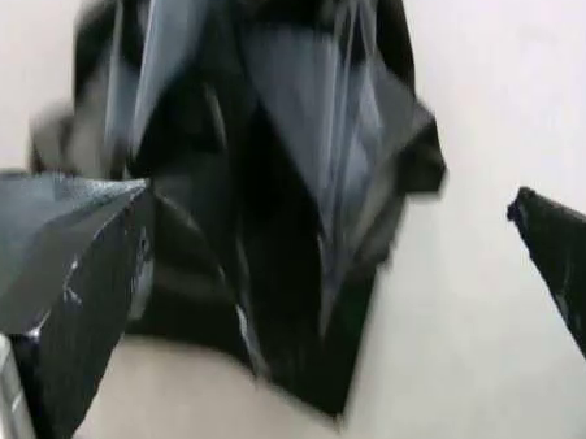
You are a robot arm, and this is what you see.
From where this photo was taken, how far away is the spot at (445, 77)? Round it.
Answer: 15 in
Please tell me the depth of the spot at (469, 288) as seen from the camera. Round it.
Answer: 17 in
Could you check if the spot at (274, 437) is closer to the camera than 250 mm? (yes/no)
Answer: no
